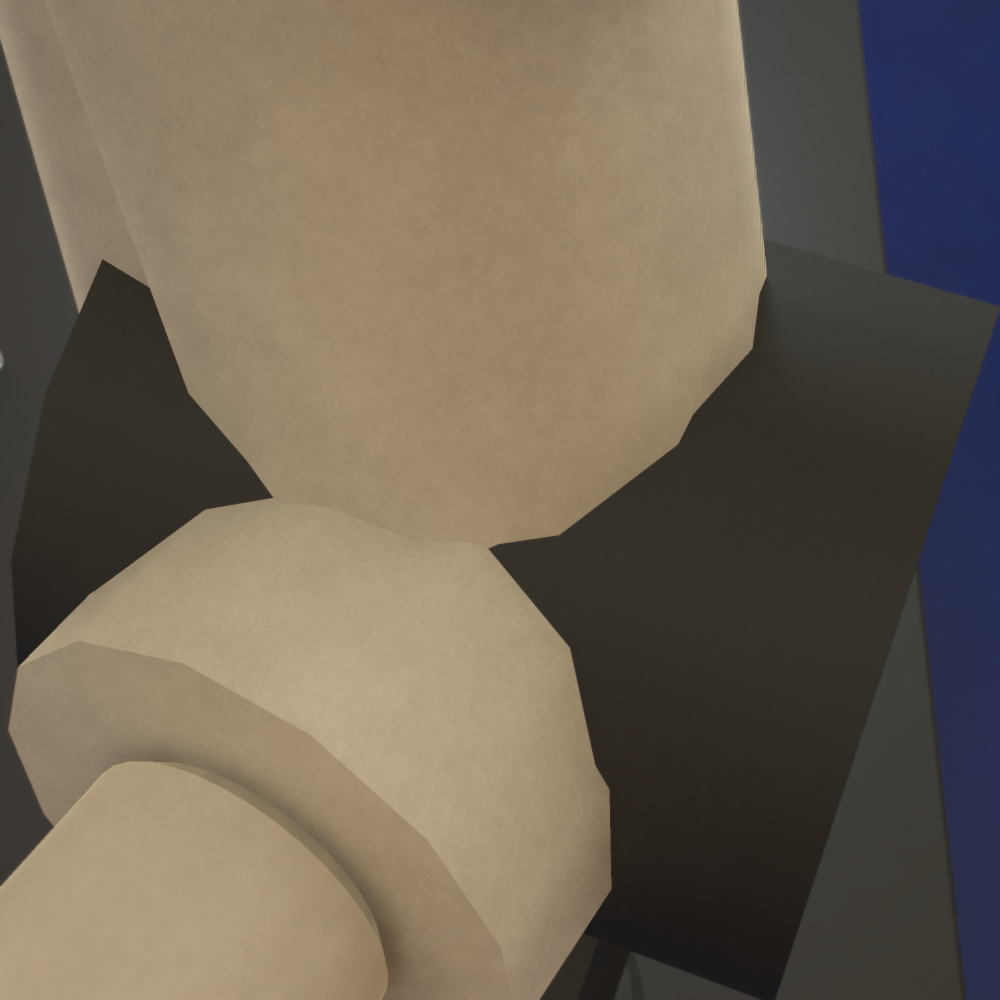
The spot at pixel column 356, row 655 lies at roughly 23.2cm from the camera.
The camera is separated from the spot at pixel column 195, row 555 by 24.7cm.
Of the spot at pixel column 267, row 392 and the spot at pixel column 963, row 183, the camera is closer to the spot at pixel column 267, row 392.
